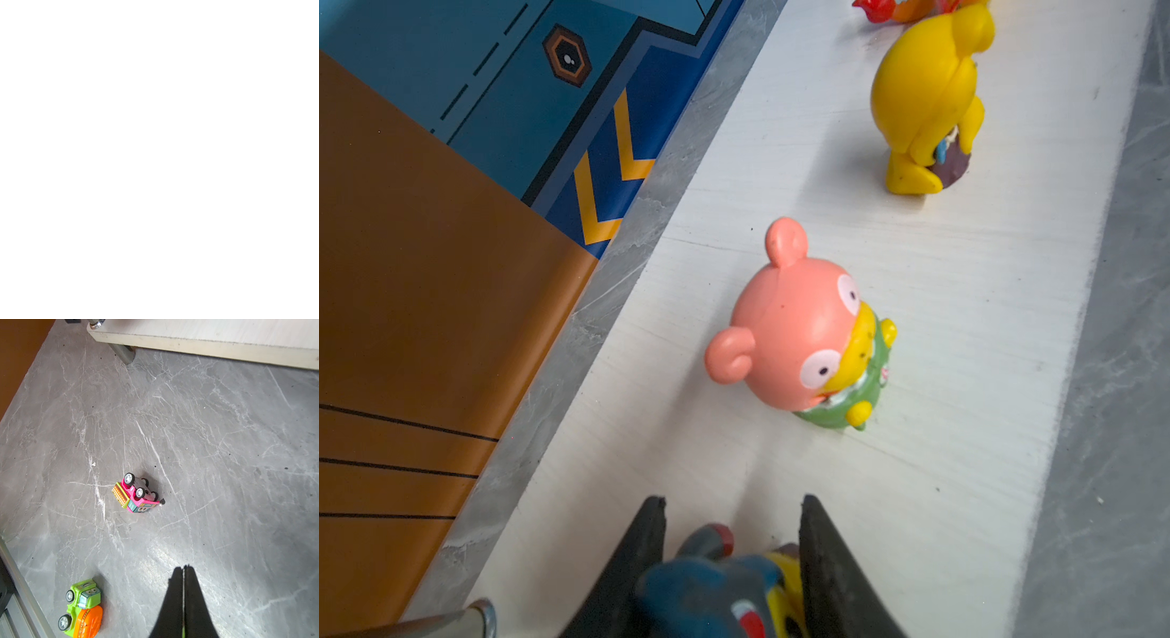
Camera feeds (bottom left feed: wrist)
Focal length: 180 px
[request] Compute the lateral displacement of the green-orange car at column 82, row 609 from the center of the fingertips. (in inches)
[reply] 4.2 inches to the left
[request] Is the robot's tool lined up with the pink car at column 136, row 494, allowing 1 inch of error?
[reply] no
[request] how far ahead of the gripper tips is the pink car at column 136, row 494 along its axis
(in inches)
[reply] 4.0 inches
[request] Am I supposed to move up or down in my camera frame to point at the green-orange car at column 82, row 609?
[reply] down
